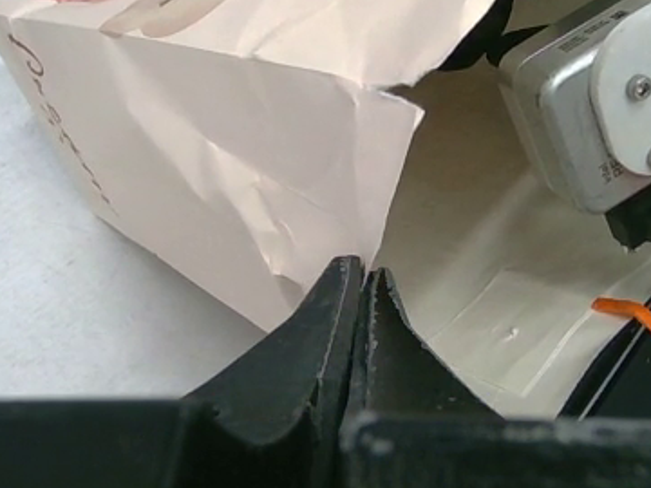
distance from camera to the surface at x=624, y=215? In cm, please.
The depth is 17.0 centimetres.
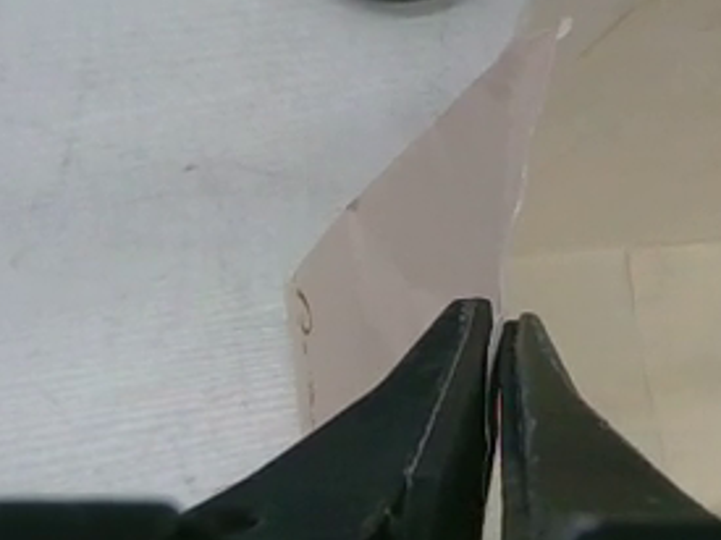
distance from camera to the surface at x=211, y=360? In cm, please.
The depth is 41.7 centimetres.
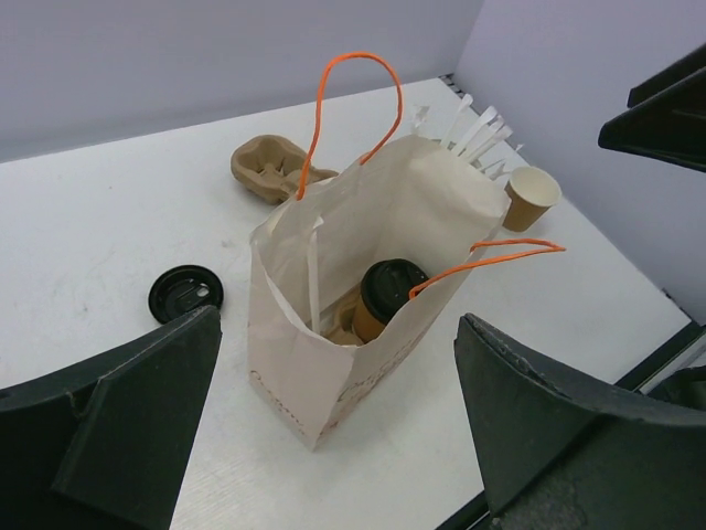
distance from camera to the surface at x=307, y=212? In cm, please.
The depth is 36.7 centimetres.
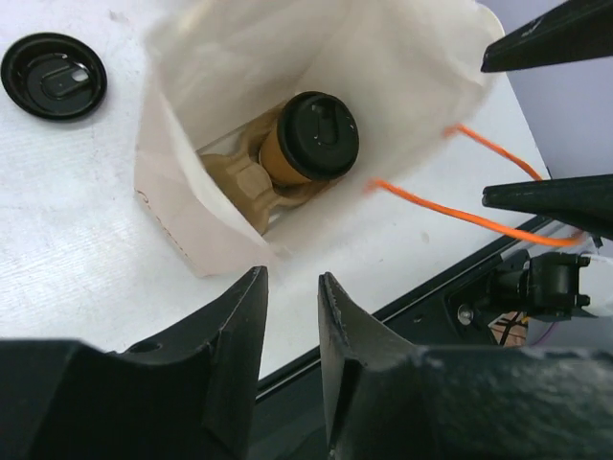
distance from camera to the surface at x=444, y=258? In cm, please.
The depth is 55.8 centimetres.
